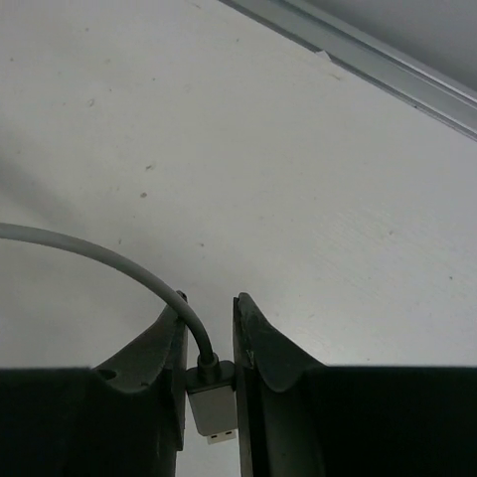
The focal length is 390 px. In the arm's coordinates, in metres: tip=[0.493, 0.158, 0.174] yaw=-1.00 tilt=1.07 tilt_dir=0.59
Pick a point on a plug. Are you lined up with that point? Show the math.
Plug: pixel (210, 382)
Spot straight below the gripper: (222, 319)
Offset right in the picture ≈ 0.000 m
Offset up in the picture ≈ -0.025 m
Picture right, in the arm's axes = (cos(yaw), sin(yaw)) = (cos(-1.00), sin(-1.00)) = (0.540, -0.841)
Picture up, in the arm's axes = (-sin(yaw), cos(yaw)) = (0.841, 0.540)
Move = offset right × picture right + offset up × picture up = 0.000 × (0.540, -0.841) + (-0.025) × (0.841, 0.540) = (-0.021, -0.014) m
New position = tip + move = (0.493, 0.158) + (-0.021, -0.014) = (0.472, 0.144) m
Length of the move = √((-0.021)² + (-0.014)²) = 0.025 m
Lined up (within 0.02 m)? 0.025 ≥ 0.02, so no
